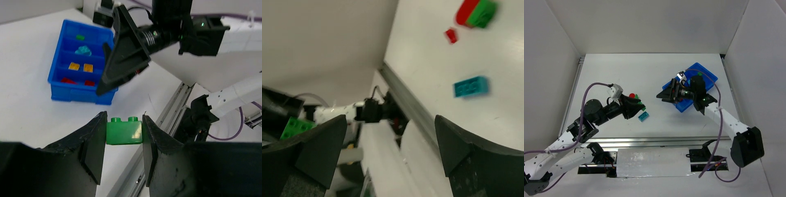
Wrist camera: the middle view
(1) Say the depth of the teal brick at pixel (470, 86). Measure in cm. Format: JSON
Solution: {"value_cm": 30.8}
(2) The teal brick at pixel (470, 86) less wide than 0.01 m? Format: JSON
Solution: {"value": false}
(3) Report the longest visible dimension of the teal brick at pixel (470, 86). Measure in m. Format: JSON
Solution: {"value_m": 0.068}
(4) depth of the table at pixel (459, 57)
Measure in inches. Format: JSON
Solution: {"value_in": 14.2}
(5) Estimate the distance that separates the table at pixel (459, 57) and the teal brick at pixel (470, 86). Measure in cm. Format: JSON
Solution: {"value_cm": 8.8}
